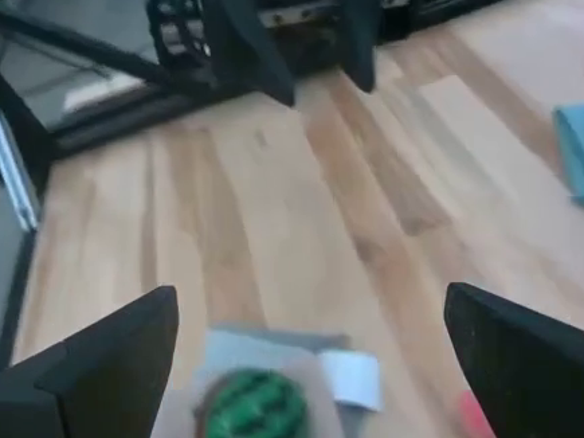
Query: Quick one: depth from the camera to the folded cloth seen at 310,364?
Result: 28.1 centimetres.
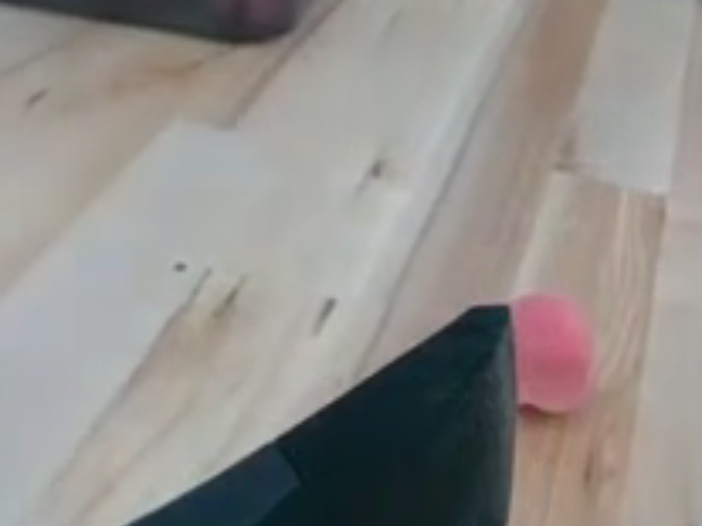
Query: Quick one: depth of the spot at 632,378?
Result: 32.0 centimetres.
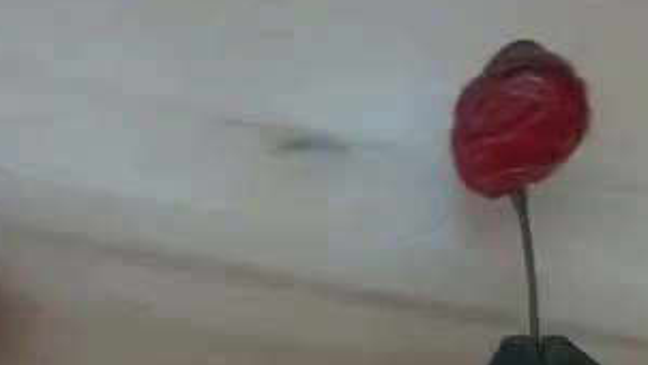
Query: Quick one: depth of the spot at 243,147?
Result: 12.9 centimetres.
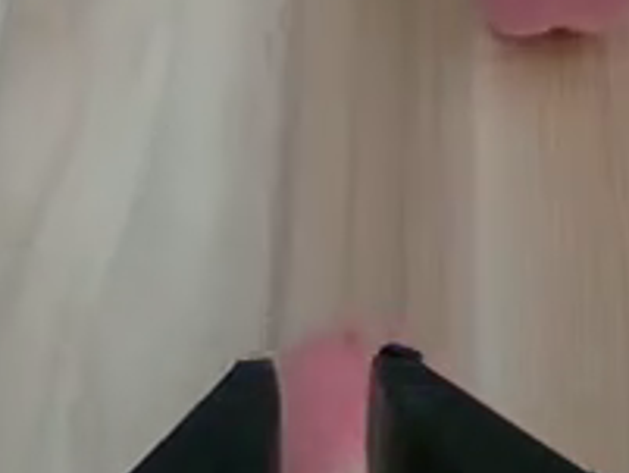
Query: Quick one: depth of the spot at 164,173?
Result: 17.2 centimetres.
